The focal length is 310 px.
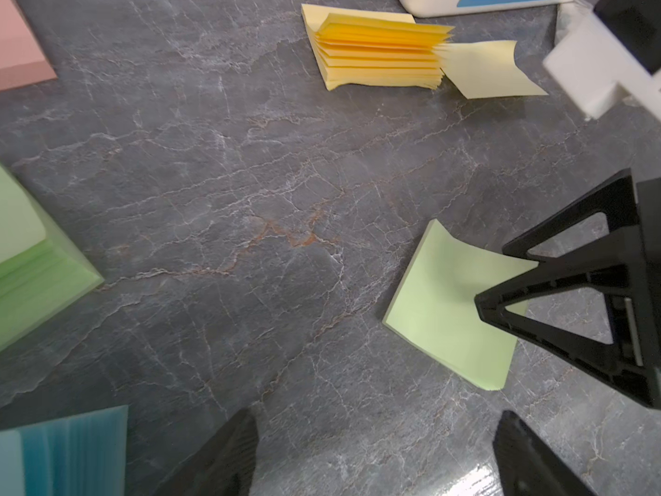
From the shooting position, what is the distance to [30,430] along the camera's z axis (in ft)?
0.371

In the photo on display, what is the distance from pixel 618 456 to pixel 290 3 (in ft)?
1.291

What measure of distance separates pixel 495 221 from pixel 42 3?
32.3 cm

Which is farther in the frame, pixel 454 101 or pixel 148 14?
pixel 454 101

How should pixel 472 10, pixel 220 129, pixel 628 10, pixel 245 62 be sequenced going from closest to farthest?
pixel 628 10 < pixel 220 129 < pixel 245 62 < pixel 472 10

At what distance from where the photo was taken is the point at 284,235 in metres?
0.194

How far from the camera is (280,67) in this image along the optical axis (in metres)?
0.234

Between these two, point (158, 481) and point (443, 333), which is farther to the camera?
point (443, 333)

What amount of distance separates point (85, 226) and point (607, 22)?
0.796 ft

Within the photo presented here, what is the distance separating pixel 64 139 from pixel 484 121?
0.954 ft

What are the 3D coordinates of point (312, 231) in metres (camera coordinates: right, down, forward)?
(-0.009, -0.009, 0.197)

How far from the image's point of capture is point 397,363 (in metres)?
0.180

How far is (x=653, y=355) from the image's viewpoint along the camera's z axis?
9.7 cm

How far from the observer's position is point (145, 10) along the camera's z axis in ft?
0.747

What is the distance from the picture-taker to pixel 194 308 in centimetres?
17.2

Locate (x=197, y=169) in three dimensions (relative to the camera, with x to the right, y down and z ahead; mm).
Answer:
(-77, -43, 197)

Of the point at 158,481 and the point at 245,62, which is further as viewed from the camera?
the point at 245,62

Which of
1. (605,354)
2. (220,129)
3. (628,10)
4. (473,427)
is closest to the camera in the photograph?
(628,10)

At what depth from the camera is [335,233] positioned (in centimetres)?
20.0

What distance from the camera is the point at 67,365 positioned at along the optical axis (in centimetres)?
15.6

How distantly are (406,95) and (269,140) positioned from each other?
120 millimetres

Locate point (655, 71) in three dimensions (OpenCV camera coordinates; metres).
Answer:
(0.110, -0.056, 0.091)

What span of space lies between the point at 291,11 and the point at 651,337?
297mm
